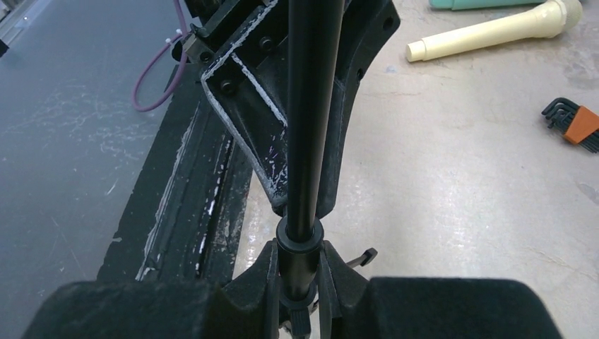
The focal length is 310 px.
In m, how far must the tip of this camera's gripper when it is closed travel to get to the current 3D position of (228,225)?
0.225

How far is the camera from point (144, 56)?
0.532 m

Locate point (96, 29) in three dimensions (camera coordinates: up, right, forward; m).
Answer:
(0.283, -0.411, 0.597)

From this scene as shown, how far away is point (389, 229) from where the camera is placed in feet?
1.067

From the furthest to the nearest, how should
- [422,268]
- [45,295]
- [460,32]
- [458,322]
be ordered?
[460,32], [45,295], [422,268], [458,322]

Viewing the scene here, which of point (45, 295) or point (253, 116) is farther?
point (45, 295)

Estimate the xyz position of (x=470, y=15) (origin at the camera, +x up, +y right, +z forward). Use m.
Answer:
(0.255, 0.268, 0.491)

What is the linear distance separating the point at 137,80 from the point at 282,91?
1.461ft

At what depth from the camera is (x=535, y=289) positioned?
0.911 feet

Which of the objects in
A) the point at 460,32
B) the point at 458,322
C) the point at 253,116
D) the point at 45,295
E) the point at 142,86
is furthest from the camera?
the point at 142,86

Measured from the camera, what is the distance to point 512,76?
41.3 centimetres

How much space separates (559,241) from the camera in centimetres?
29.7

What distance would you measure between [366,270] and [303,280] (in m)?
0.200

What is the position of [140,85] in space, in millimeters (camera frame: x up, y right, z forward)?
(142, -266, 492)

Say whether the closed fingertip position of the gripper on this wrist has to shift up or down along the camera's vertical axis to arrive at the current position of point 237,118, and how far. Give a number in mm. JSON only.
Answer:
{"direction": "up", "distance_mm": 64}

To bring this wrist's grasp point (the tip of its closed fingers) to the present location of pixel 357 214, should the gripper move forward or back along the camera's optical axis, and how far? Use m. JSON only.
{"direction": "forward", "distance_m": 0.193}

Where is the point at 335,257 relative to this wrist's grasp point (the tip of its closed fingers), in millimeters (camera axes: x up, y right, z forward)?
(5, 13, -34)

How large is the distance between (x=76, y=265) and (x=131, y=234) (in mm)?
66

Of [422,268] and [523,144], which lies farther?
[523,144]

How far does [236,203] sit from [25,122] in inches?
15.42

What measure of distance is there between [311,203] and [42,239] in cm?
42.0

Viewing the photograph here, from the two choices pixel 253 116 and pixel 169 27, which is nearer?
pixel 253 116

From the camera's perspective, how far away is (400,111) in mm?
406

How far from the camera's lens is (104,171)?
0.406 m

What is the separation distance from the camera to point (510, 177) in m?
0.338

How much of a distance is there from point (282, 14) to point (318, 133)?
0.096 meters

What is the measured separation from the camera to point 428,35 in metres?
0.478
